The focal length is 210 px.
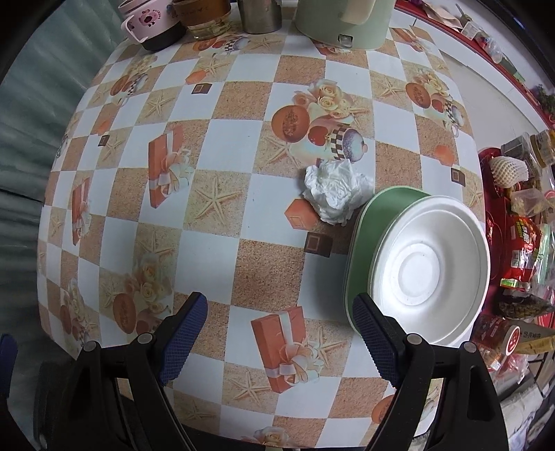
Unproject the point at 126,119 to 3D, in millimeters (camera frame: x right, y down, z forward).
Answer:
(-227, -175, 221)

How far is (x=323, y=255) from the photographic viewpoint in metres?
0.198

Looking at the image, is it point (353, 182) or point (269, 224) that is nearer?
point (353, 182)

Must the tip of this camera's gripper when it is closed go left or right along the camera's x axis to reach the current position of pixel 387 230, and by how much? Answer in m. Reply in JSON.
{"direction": "right", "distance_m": 0.072}

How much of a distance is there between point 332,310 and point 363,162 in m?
0.154

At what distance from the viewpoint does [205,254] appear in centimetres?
20.2

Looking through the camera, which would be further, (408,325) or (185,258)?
(185,258)

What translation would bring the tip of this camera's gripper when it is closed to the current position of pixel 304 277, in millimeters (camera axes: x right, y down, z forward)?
(22, 1, 68)

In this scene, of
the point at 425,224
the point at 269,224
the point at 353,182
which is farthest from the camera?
the point at 269,224

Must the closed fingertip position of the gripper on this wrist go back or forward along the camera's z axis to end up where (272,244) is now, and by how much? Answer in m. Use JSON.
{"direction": "forward", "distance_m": 0.071}

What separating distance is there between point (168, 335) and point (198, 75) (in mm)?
314

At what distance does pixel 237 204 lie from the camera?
204mm

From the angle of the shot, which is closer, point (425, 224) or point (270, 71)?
point (425, 224)

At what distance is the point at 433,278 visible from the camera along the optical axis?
0.168 metres

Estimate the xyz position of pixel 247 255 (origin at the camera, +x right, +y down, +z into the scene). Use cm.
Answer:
(-3.1, 1.8, 20.0)

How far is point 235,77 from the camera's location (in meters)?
0.218

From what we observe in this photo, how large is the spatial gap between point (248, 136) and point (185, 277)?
162 mm

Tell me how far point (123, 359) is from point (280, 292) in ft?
0.502

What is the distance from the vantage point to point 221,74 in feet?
0.722

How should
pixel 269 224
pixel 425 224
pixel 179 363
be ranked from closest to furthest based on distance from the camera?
pixel 179 363
pixel 425 224
pixel 269 224

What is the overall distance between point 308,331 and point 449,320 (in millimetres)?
139

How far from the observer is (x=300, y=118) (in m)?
0.210

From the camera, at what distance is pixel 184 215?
0.675 feet

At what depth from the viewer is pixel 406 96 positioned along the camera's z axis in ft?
0.686

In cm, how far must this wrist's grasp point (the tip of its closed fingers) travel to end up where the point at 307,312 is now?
7.8

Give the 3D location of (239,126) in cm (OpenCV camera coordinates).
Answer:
(-4.4, -12.2, 21.1)

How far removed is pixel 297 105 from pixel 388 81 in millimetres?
149
